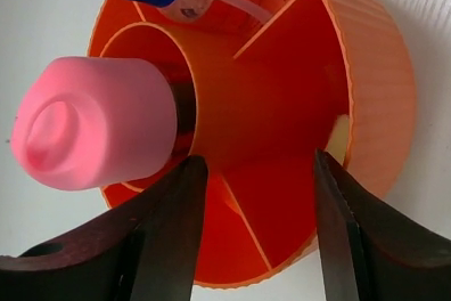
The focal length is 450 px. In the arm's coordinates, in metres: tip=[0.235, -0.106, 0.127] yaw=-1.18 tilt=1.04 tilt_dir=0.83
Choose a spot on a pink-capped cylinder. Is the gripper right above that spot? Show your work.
Pink-capped cylinder: pixel (97, 118)
Going straight down, the gripper lands at: (389, 143)
Error right in the picture ≈ -0.025 m
Error up in the picture ≈ 0.016 m
Picture right, in the arm's axes = (cos(yaw), sin(yaw)) = (cos(-1.18), sin(-1.18)) = (0.381, -0.925)
Picture up, in the arm's axes = (-sin(yaw), cos(yaw)) = (0.925, 0.381)
Move = error right · picture right + error up · picture up = -0.025 · (0.381, -0.925) + 0.016 · (0.925, 0.381) = (0.005, 0.029) m
New position = tip + move = (0.235, -0.106) + (0.005, 0.029) = (0.240, -0.077) m
Length of the move = √(0.005² + 0.029²) = 0.029 m
Lined up (within 0.02 m)? 0.029 ≥ 0.02, so no
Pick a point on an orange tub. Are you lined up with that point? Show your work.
Orange tub: pixel (330, 58)
Going straight down, the gripper lands at: (389, 143)
Error right in the picture ≈ -0.015 m
Error up in the picture ≈ 0.043 m
Picture right, in the arm's axes = (cos(yaw), sin(yaw)) = (cos(-1.18), sin(-1.18)) = (0.381, -0.925)
Picture up, in the arm's axes = (-sin(yaw), cos(yaw)) = (0.925, 0.381)
Move = error right · picture right + error up · picture up = -0.015 · (0.381, -0.925) + 0.043 · (0.925, 0.381) = (0.034, 0.030) m
New position = tip + move = (0.235, -0.106) + (0.034, 0.030) = (0.269, -0.076) m
Length of the move = √(0.034² + 0.030²) = 0.045 m
Lined up (within 0.02 m)? 0.045 ≥ 0.02, so no
